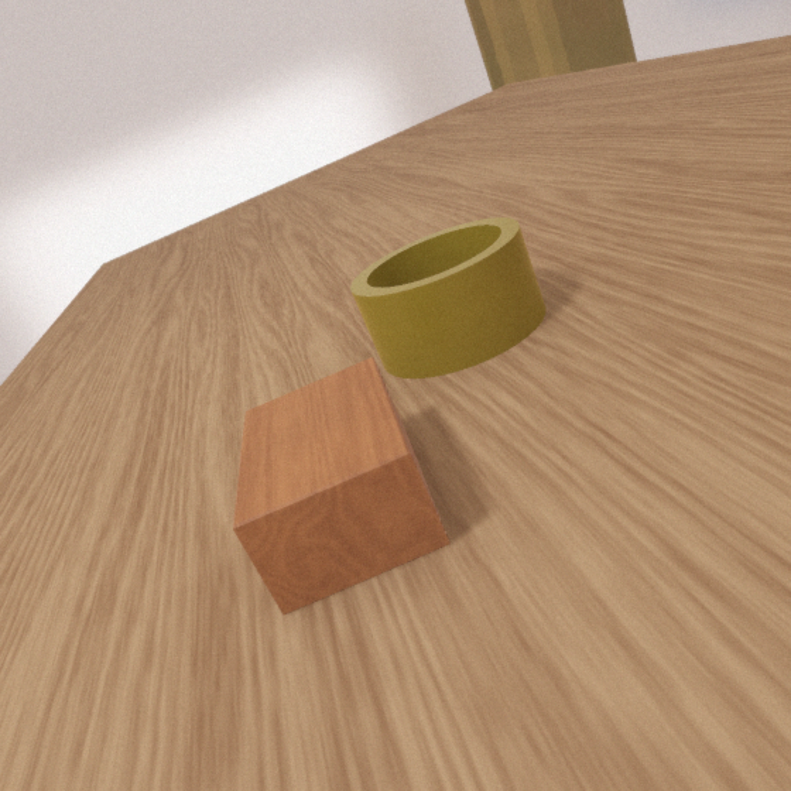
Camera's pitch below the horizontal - 23°
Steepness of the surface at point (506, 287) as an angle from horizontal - 90°
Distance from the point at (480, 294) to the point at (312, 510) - 16 cm
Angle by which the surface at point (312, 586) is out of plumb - 0°
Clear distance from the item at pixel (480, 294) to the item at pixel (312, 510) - 5 cm
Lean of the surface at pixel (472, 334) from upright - 0°
